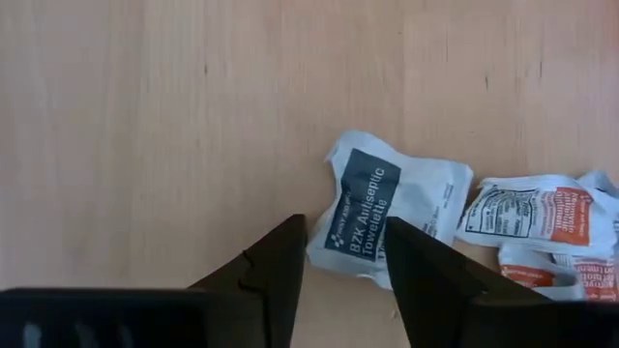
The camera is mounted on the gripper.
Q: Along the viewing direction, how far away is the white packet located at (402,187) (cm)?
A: ~11.0 cm.
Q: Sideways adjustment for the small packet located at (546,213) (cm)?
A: 7.6 cm to the right.
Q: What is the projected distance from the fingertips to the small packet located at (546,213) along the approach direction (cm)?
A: ~0.6 cm.
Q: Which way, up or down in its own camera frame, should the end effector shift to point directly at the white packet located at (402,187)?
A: Up.
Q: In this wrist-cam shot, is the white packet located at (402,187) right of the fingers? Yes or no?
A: Yes.
